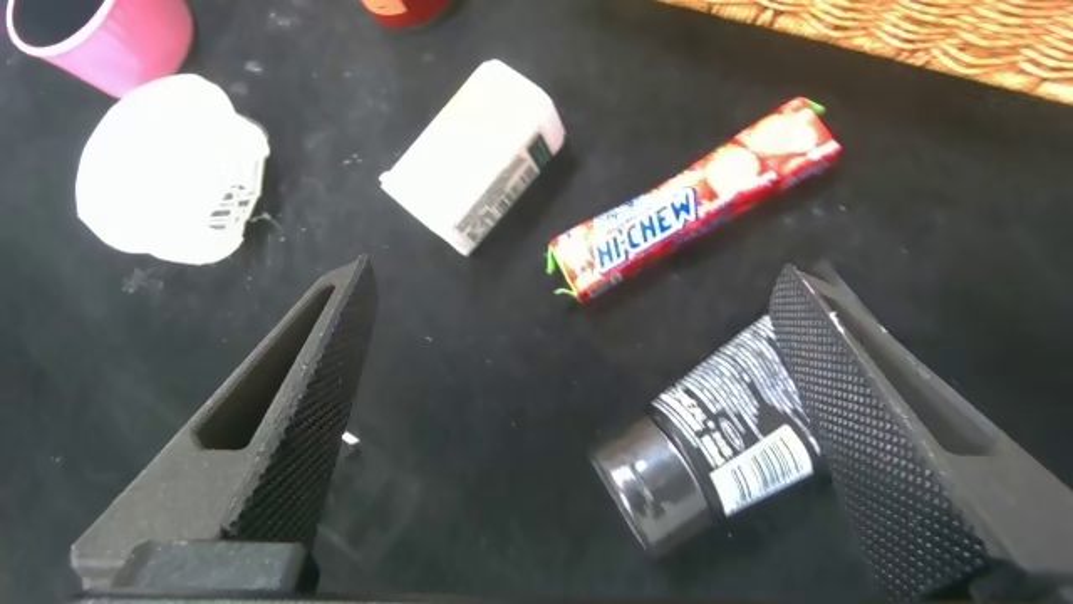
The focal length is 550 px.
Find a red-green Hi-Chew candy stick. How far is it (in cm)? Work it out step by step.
Pixel: (783, 150)
Edges: (562, 271), (823, 126)
Apparent size = √((823 − 562)² + (271 − 126)²) = 299 px
True size ≈ 12.5 cm
Depth = focal length × true size / apparent size = 550 × 12.5 / 299 = 23.0 cm
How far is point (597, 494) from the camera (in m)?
0.23
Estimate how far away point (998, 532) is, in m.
0.07
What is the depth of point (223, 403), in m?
0.08
